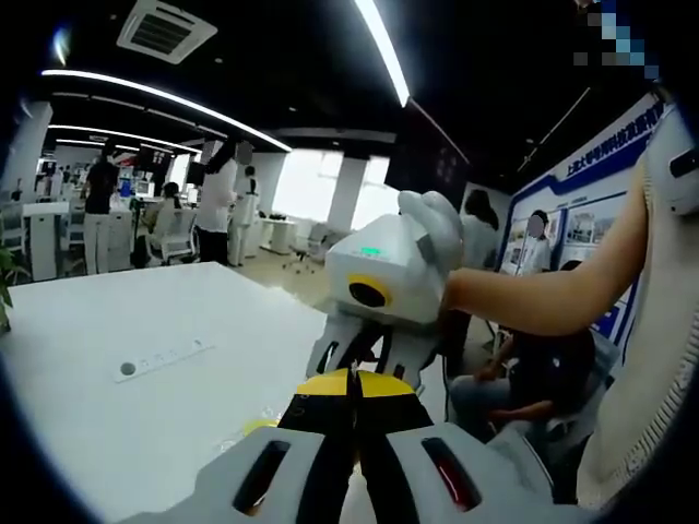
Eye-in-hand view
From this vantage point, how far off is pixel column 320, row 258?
Close to 478.1 cm.
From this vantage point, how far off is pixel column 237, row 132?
Close to 457.1 cm.
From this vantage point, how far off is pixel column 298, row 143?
Close to 513.3 cm.
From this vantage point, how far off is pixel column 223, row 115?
Close to 313.7 cm.
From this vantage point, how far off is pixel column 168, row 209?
Close to 181.6 cm.
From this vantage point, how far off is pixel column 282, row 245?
Close to 474.1 cm.
